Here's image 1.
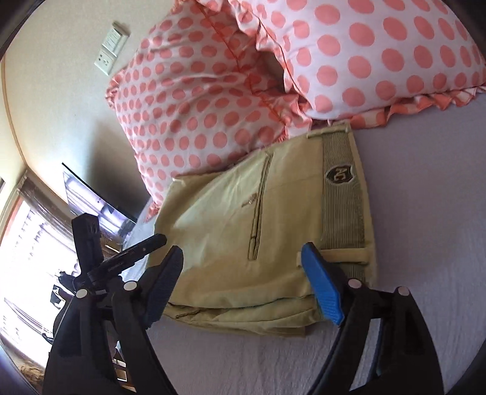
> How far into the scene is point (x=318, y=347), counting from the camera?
0.095 m.
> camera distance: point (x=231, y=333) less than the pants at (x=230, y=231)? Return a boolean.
True
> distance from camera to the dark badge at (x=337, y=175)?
0.147 m.
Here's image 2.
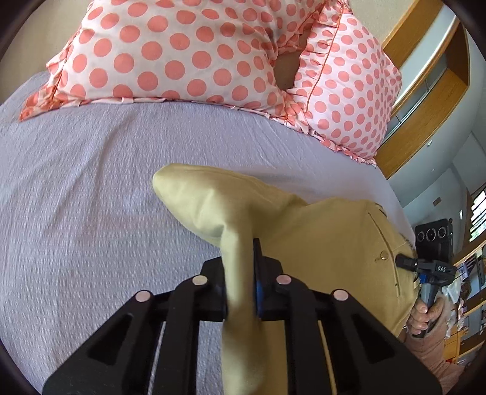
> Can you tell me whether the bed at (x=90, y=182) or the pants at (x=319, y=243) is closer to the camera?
The bed.
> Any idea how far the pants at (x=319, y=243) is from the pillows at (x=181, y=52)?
0.289 m.
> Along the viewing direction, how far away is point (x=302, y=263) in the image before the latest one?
0.108 m.
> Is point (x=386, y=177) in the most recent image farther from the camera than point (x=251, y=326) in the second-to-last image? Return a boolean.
True
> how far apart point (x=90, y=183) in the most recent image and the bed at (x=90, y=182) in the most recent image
0.001 m.
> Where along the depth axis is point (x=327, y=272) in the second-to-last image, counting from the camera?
0.080 m.
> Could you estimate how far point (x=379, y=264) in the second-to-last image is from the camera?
0.107 m.
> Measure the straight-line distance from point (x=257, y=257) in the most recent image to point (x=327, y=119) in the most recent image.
0.386 m.
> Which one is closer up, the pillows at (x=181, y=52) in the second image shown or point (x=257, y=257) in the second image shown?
Point (x=257, y=257) in the second image shown.
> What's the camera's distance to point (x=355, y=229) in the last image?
0.205 m.
